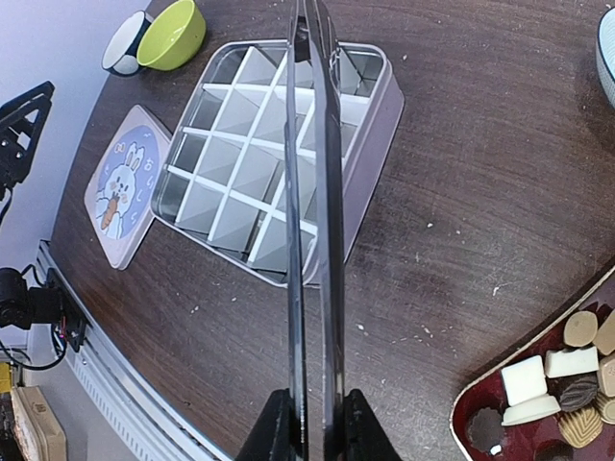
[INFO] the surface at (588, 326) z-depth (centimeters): 14.8
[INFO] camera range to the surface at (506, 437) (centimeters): 16.7
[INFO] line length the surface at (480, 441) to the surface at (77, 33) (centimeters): 86.3
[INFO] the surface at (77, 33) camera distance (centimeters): 47.0
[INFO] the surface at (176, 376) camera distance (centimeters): 30.7
